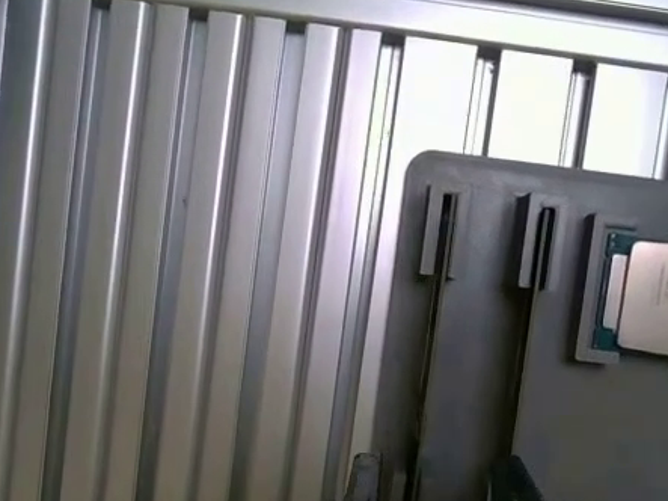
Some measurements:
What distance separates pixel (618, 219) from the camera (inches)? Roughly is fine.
9
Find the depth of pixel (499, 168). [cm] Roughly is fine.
24
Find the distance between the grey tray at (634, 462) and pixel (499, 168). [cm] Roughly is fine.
13
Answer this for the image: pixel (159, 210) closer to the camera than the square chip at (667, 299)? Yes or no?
No.
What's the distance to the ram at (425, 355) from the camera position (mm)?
237
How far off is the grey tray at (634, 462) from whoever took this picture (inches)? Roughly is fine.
9
